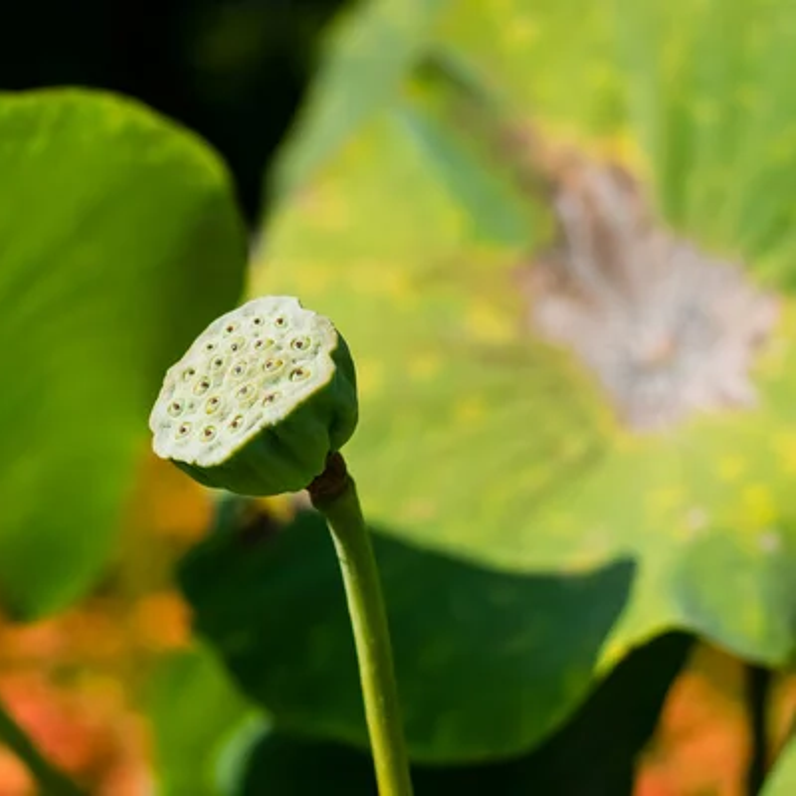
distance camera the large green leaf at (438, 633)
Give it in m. 1.53
